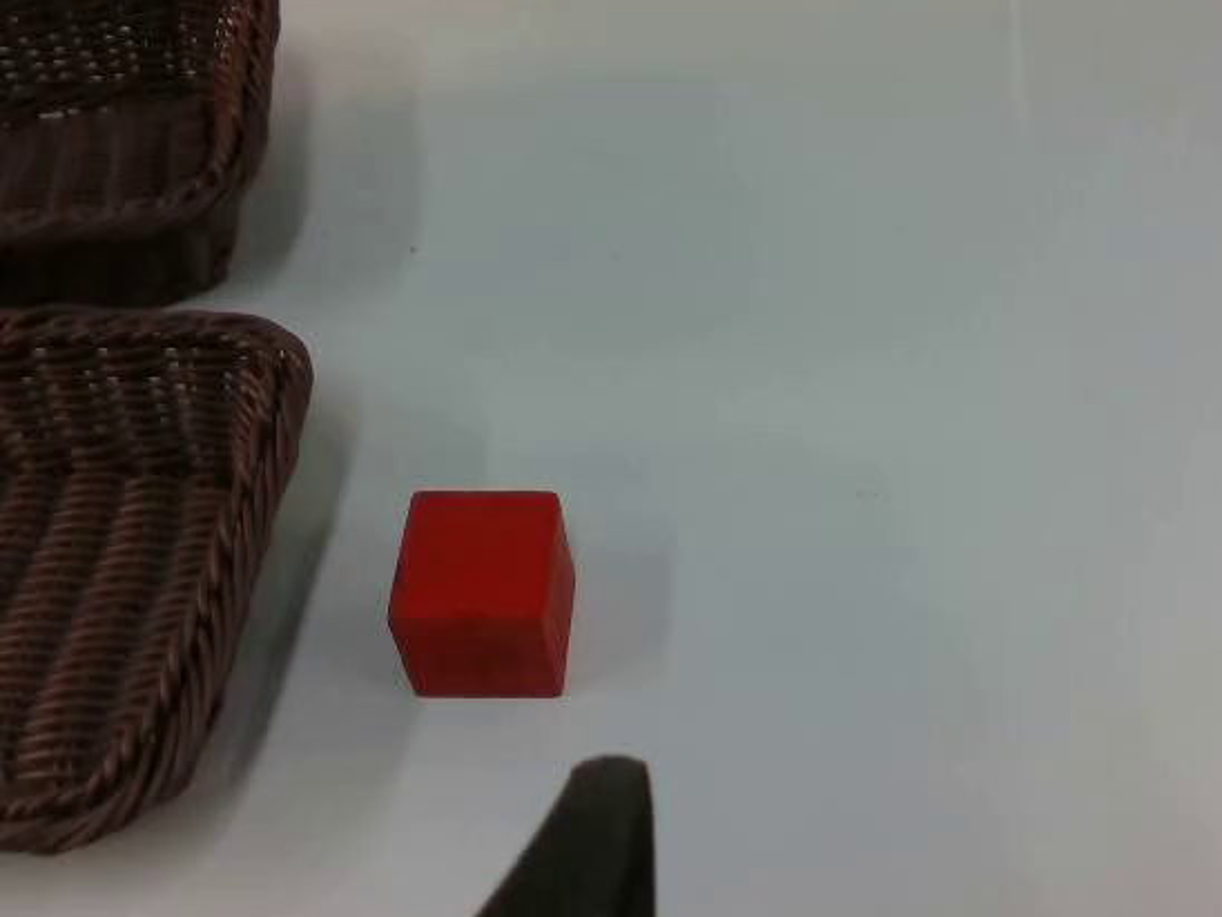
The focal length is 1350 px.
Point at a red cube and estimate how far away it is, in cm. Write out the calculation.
Location: (485, 594)
Edges: (481, 491), (481, 697)
Size in pixels = 697 - 491 = 206 px
Physical size ~ 6.7 cm
Depth = focal length * physical size / size in pixels = 1350 * 6.7 / 206 = 43.9 cm
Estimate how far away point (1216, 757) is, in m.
0.423
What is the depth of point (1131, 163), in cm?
60.7
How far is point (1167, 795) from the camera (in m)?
0.416
